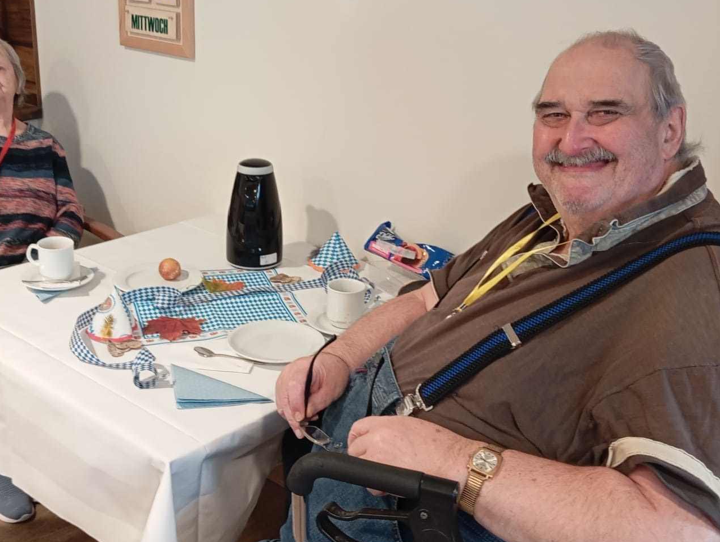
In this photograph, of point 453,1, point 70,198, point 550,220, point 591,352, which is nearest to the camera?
point 591,352

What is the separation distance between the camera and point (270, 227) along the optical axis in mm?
2030

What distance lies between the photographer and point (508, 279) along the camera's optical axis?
1447 mm

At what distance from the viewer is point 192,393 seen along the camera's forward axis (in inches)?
57.8

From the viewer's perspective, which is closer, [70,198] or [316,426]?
[316,426]

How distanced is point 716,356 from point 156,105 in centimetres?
185

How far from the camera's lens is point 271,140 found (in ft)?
7.56

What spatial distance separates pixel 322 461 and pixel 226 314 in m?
0.73

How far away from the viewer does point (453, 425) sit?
4.37 feet

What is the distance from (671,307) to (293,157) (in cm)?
130

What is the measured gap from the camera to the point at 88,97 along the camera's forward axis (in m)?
2.75

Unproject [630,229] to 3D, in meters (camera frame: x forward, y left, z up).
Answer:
(1.24, -0.36, 0.05)

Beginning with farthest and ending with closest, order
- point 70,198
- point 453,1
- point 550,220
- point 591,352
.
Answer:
point 70,198
point 453,1
point 550,220
point 591,352

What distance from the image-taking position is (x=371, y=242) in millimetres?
2046

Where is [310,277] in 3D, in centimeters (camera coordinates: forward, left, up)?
(203, 11, -1)

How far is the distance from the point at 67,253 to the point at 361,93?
2.44ft

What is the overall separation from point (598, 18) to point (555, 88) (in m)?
0.41

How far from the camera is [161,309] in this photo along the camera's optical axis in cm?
178

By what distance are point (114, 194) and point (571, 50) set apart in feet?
5.93

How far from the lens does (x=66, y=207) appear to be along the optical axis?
2.44m

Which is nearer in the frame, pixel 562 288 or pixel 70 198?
pixel 562 288

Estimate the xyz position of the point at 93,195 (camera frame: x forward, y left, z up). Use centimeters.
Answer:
(287, 85, 24)
